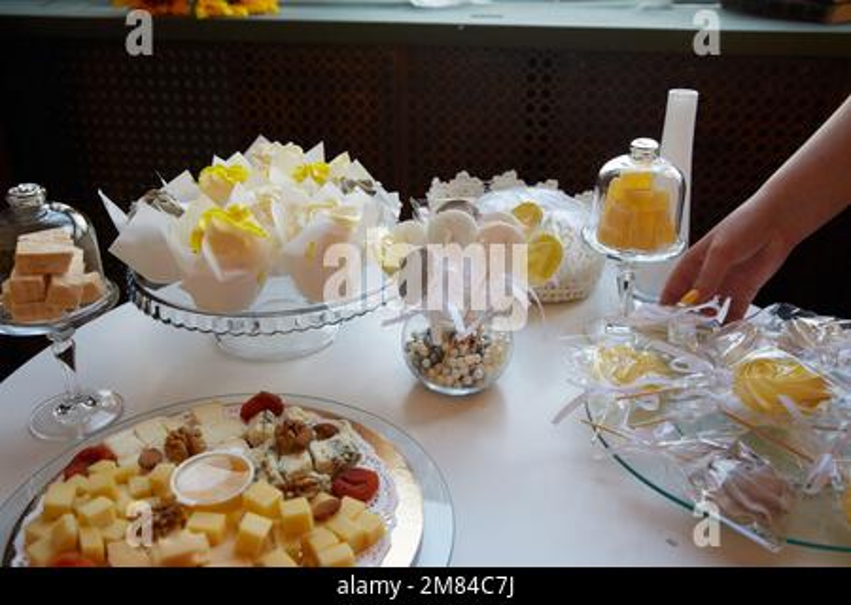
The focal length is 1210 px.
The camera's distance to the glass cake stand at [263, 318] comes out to 1.2 metres.
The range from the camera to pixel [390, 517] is 1.1 metres.
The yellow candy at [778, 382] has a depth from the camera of 1.1 metres.
